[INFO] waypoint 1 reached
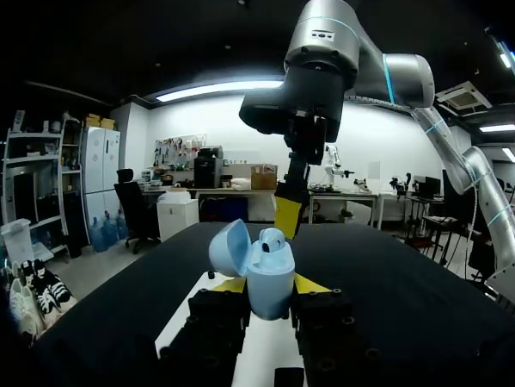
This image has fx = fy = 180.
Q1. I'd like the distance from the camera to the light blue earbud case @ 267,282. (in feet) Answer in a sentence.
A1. Its depth is about 0.3 feet.

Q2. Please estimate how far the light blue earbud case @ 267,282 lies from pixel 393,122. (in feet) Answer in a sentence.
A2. It's about 12.9 feet.

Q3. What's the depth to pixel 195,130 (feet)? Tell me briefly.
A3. Roughly 10.3 feet from the viewpoint.

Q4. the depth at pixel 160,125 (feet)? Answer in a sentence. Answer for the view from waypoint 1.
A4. Its depth is about 10.6 feet.

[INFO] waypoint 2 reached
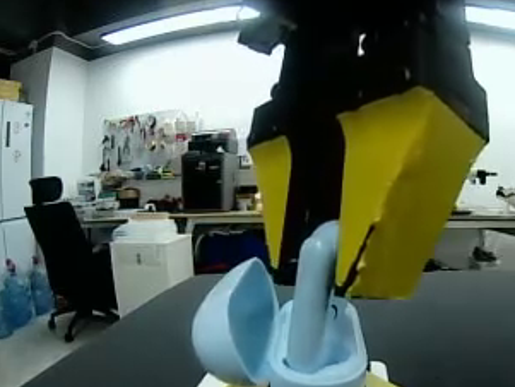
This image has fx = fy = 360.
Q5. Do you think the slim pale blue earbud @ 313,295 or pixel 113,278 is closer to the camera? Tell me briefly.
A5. Going with the slim pale blue earbud @ 313,295.

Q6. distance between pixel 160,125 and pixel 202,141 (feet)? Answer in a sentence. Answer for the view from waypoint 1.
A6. It comes to 3.8 feet.

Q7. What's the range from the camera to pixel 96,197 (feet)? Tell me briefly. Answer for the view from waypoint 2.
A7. 11.3 feet.

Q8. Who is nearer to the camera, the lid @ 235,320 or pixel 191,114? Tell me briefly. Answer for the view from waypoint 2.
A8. The lid @ 235,320, I think.

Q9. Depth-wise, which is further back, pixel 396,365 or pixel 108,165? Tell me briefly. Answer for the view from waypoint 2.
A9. Pixel 108,165, by depth.

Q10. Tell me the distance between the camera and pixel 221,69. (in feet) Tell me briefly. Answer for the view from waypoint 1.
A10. Roughly 8.3 feet from the viewpoint.

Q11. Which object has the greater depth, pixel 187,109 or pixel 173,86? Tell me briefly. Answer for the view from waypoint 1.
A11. Probably pixel 187,109.

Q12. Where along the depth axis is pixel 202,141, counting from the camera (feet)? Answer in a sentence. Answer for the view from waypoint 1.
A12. I'd say 10.2 feet.

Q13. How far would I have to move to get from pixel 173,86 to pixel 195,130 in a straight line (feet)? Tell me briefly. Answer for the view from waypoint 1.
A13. Roughly 3.2 feet.

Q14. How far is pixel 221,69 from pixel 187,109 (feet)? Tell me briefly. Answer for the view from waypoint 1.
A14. 3.5 feet

